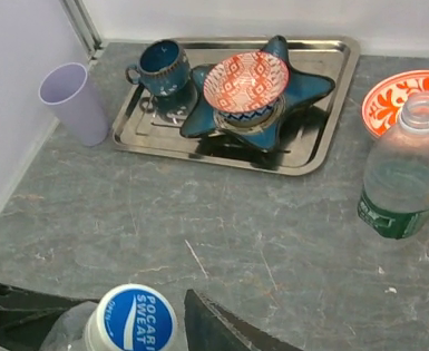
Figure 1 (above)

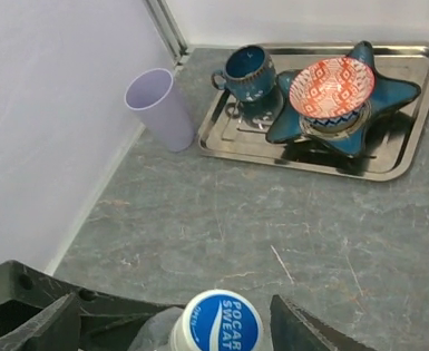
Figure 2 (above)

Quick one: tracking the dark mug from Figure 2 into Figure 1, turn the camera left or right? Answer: left
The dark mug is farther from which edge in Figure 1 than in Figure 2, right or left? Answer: right
